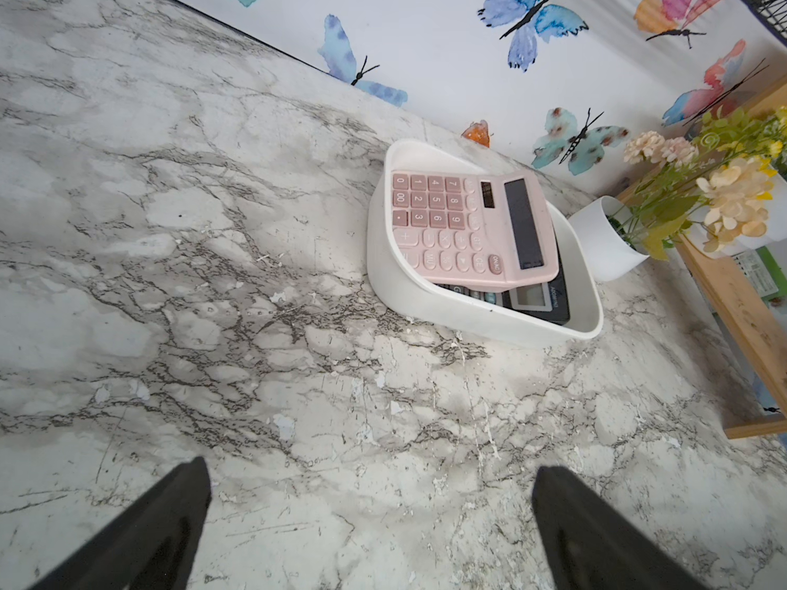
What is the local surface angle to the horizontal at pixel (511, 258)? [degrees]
Approximately 36 deg.

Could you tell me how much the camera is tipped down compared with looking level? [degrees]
Approximately 49 deg.

